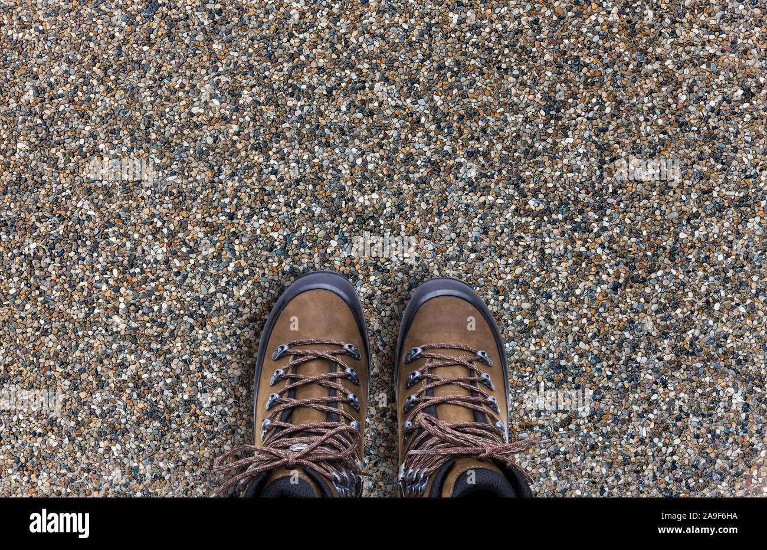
[request] is the brown hiking boot at (307, 396) thinner than 1.7in across
(yes/no)
[reply] no
[request] Give the 3D distance separating the boot tongue at (475, 480) and the brown hiking boot at (307, 396). Use inches.
[reply] Around 6.9in, point to point.
